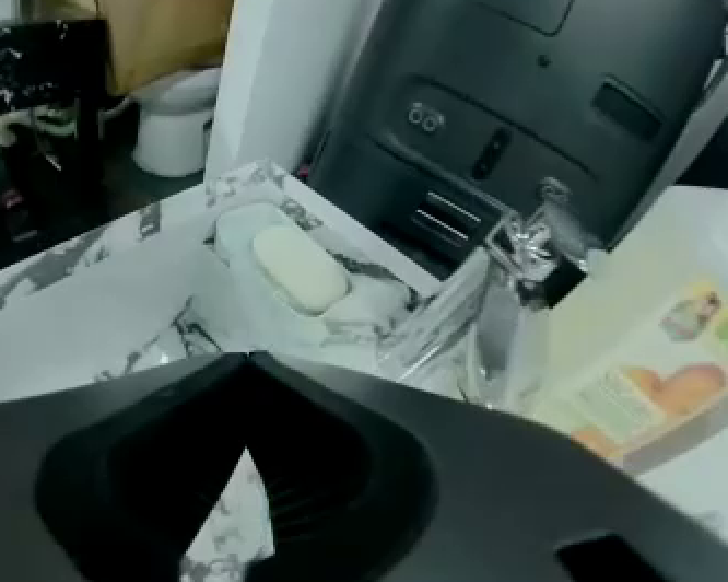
Question: Tell me the distance between the camera and the dish located at column 239, row 233. Give it in cm. Digits only.
Answer: 28.3

Question: the depth at the point at column 81, row 243 in cm? Digits only.
Answer: 16.8

Question: Nearer to camera: the point at column 180, row 99, or the point at column 237, row 51?
Answer: point at column 237, row 51

Question: whats closer to the camera the point at column 178, row 200 or the point at column 147, row 1
Answer: point at column 178, row 200

Question: which one closer to camera, the point at column 169, row 250 or the point at column 287, row 71?
Answer: point at column 169, row 250

Question: Estimate the real-world distance between the point at column 178, row 200 and the dish located at column 239, row 233. Give it in cm. Digits only.
Answer: 6.6

